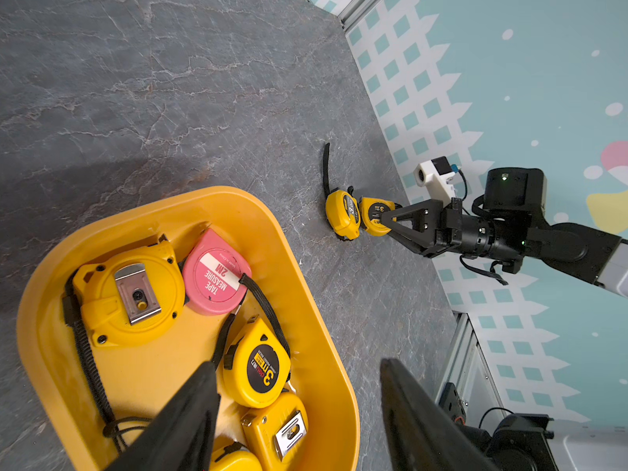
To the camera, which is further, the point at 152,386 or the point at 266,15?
the point at 266,15

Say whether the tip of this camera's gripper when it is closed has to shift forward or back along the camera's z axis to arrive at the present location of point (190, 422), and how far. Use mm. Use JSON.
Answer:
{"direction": "back", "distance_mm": 23}

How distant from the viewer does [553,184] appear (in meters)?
0.511

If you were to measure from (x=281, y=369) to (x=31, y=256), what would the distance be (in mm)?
197

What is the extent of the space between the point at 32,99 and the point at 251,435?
0.942ft

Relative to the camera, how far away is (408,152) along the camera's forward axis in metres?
0.643

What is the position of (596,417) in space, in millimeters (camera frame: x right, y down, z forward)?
(552, 335, 567)

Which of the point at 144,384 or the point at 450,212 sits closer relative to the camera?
the point at 144,384

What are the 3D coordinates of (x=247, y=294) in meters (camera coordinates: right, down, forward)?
(-0.066, 0.054, 0.256)

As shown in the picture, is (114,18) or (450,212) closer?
(114,18)

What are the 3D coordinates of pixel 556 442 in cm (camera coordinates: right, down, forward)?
(30.1, 24.2, 35.6)

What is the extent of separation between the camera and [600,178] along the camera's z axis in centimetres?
47.5

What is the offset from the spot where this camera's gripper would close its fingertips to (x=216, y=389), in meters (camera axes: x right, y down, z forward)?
(-0.030, 0.005, 0.000)

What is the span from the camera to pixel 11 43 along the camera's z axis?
170 millimetres

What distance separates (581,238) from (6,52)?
1.844ft

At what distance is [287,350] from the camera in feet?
0.836

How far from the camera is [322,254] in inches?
13.98

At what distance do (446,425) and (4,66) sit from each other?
0.306 metres

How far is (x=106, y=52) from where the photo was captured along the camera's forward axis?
8.44 inches

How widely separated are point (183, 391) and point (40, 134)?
0.212 m

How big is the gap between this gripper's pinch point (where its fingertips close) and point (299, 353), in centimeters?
17.2

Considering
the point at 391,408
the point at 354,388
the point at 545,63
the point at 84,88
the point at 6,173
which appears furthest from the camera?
the point at 545,63

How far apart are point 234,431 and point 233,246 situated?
147 mm

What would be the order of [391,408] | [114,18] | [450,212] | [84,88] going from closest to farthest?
[391,408]
[84,88]
[114,18]
[450,212]

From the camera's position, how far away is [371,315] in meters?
0.400

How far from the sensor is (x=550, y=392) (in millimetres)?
604

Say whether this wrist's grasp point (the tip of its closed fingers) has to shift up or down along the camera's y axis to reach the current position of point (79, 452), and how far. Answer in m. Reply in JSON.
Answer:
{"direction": "down", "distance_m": 0.041}
